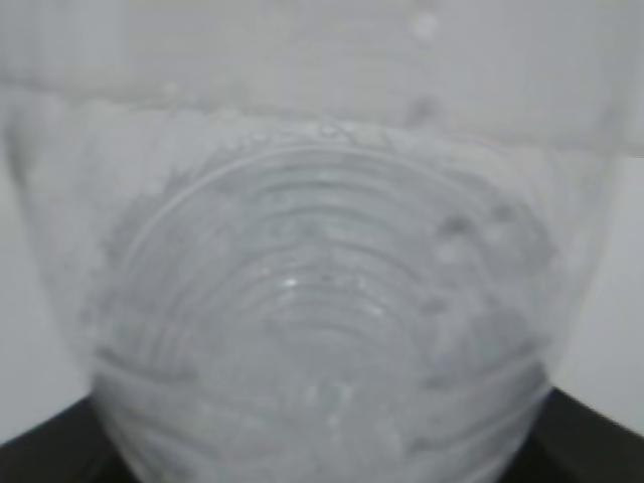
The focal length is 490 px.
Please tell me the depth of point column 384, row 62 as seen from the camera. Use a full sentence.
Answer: Point column 384, row 62 has a depth from the camera of 381 mm.
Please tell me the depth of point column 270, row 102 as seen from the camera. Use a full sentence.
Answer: Point column 270, row 102 has a depth from the camera of 432 mm.
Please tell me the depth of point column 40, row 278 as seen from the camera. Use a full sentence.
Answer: Point column 40, row 278 has a depth from the camera of 290 mm.
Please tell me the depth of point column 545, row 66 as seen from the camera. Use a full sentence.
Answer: Point column 545, row 66 has a depth from the camera of 349 mm.
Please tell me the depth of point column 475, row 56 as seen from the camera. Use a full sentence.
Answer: Point column 475, row 56 has a depth from the camera of 359 mm.
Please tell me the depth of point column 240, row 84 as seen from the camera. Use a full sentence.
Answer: Point column 240, row 84 has a depth from the camera of 429 mm.
